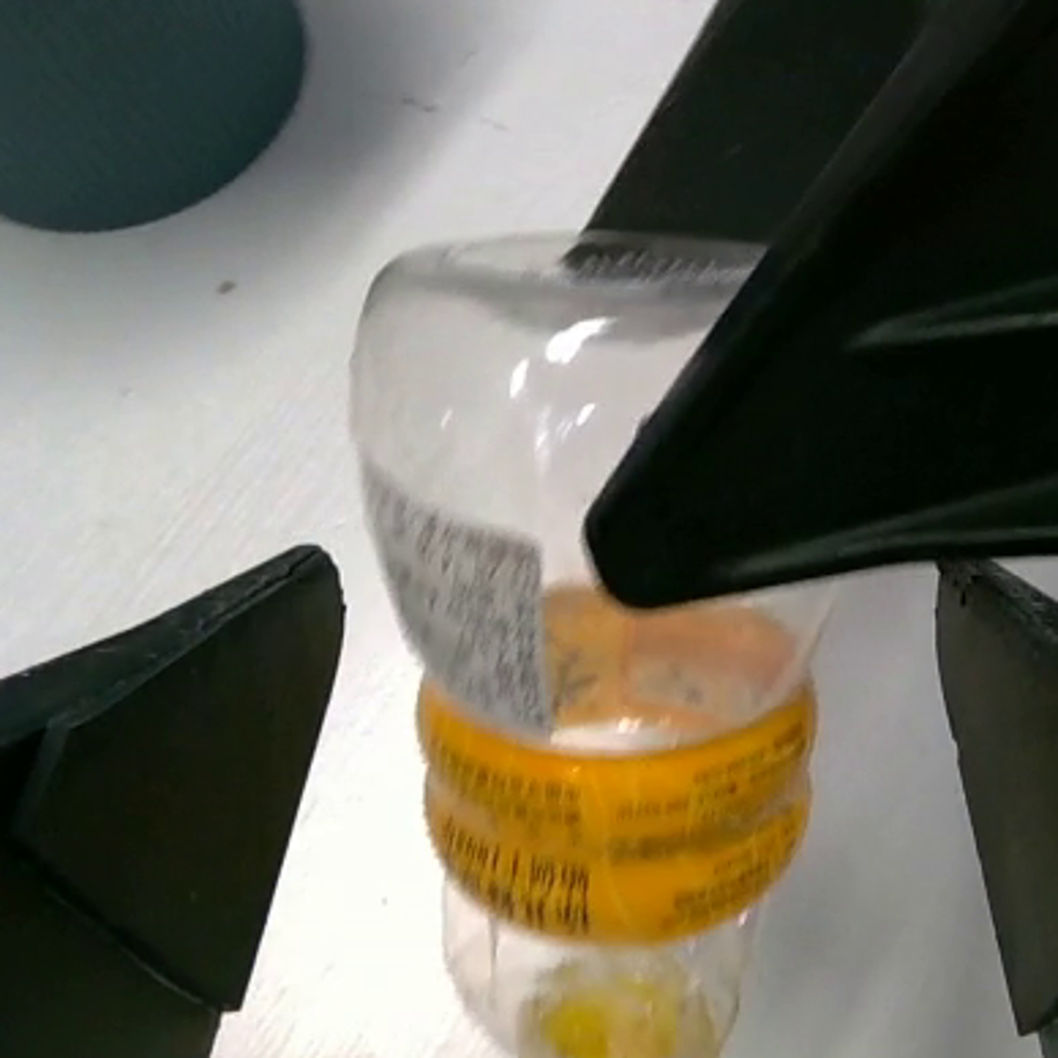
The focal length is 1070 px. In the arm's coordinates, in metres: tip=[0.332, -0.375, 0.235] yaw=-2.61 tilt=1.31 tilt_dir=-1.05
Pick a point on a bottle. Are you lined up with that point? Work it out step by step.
Bottle: at (617, 751)
Going straight down, the gripper lands at: (633, 575)
Offset right in the image ≈ -0.001 m
Offset up in the image ≈ -0.027 m
Image right, in the arm's axes = (cos(yaw), sin(yaw)) = (cos(-2.61), sin(-2.61)) = (-0.862, -0.507)
Image up, in the arm's axes = (-sin(yaw), cos(yaw)) = (0.507, -0.862)
Move = offset right × image right + offset up × image up = -0.001 × (-0.862, -0.507) + (-0.027) × (0.507, -0.862) = (-0.013, 0.024) m
New position = tip + move = (0.332, -0.375) + (-0.013, 0.024) = (0.319, -0.351) m
Length of the move = √((-0.013)² + 0.024²) = 0.027 m
Lined up (within 0.02 m)? 0.027 ≥ 0.02, so no
